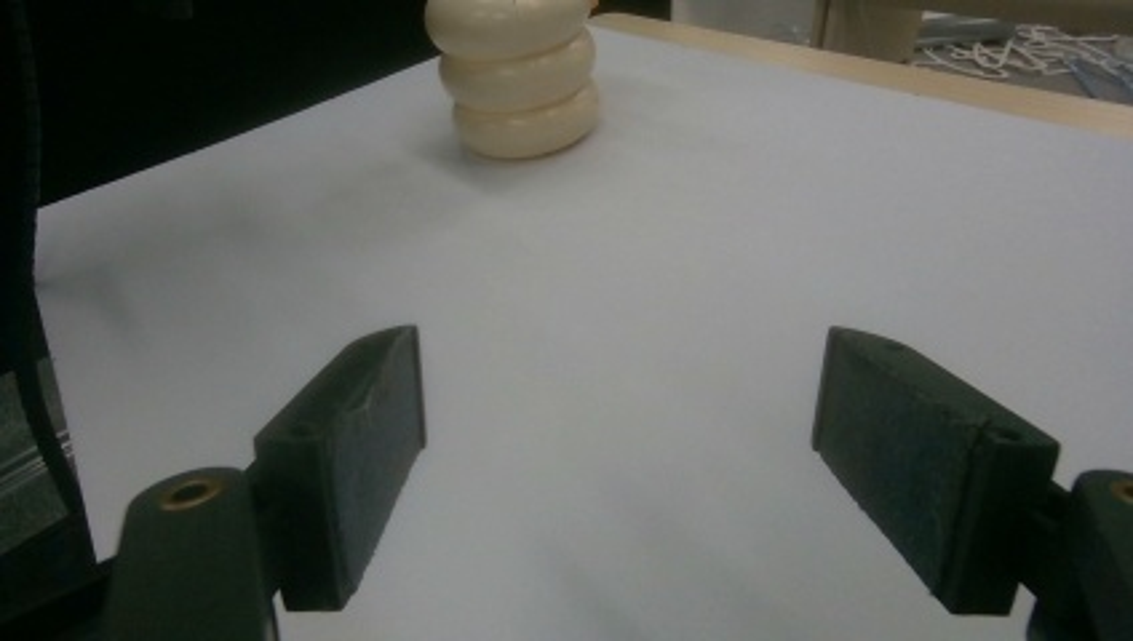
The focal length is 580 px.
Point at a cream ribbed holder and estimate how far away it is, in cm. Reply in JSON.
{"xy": [514, 44], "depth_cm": 33.4}
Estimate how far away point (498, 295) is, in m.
0.290
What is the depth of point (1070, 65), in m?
1.785
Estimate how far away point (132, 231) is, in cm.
38.2
